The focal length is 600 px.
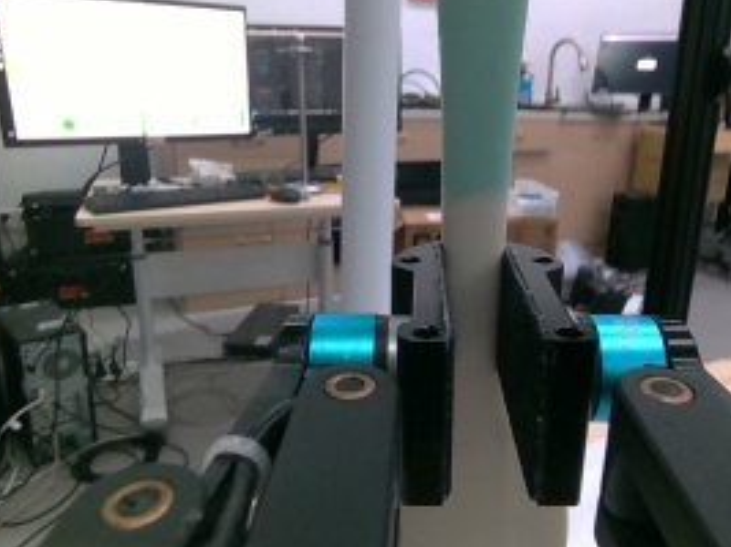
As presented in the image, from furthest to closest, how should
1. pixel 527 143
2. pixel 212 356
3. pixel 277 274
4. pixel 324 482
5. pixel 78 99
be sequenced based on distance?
1. pixel 527 143
2. pixel 212 356
3. pixel 277 274
4. pixel 78 99
5. pixel 324 482

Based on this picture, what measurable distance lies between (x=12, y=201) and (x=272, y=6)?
1399mm

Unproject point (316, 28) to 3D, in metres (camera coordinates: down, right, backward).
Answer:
(-0.729, -0.143, -1.774)

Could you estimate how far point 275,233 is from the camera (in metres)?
2.388

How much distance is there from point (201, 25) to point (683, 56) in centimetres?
118.3

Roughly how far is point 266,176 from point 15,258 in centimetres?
134.4

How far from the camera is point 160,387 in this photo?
1.828 m

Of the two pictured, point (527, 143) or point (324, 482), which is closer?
point (324, 482)

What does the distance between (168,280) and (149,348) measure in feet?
0.733

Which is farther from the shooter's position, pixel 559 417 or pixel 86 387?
pixel 86 387

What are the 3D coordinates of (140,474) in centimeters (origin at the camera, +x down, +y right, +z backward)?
(2.0, -2.2, -6.1)

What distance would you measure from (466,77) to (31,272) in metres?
2.792

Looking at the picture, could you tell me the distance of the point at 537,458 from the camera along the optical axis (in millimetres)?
78

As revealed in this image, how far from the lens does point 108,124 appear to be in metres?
1.536

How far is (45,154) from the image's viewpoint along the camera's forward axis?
8.752ft

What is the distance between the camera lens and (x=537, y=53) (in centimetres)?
334.9

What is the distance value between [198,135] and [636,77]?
9.324 feet

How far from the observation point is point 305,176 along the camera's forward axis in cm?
181.8

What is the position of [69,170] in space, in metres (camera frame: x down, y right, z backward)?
(-0.453, -1.294, -2.715)

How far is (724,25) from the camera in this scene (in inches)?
45.34

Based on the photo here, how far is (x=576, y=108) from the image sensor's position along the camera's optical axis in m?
3.145

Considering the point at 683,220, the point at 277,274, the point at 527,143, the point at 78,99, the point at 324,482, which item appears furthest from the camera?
the point at 527,143

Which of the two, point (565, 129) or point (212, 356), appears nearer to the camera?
point (212, 356)
